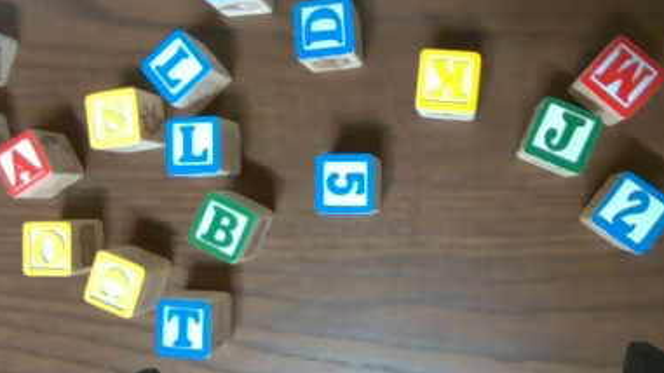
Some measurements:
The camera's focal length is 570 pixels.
the surface at 521,349 or the surface at 107,223 in front	The surface at 521,349
proximity winner the surface at 189,112 vs the surface at 448,112	The surface at 448,112
the surface at 539,276 depth	293mm
lens-to-surface at 429,208 distance	307mm
measured depth of the surface at 377,37	315mm
